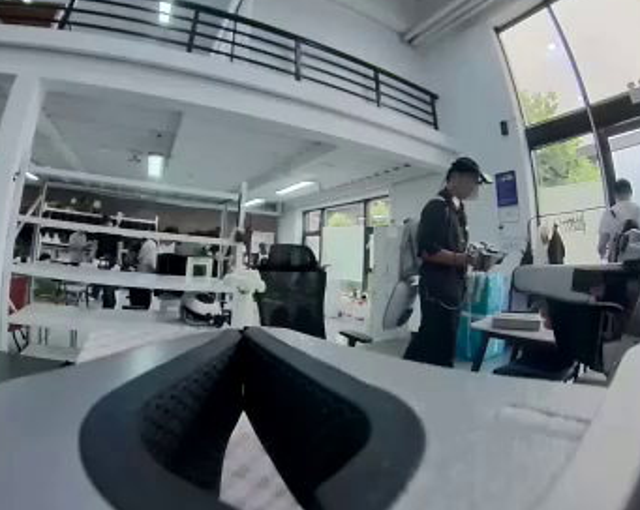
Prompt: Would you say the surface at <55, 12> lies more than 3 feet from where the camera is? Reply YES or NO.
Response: YES

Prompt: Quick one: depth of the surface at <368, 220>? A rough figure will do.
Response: 19 feet from the camera.

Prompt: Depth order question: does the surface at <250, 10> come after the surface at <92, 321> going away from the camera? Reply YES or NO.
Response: YES

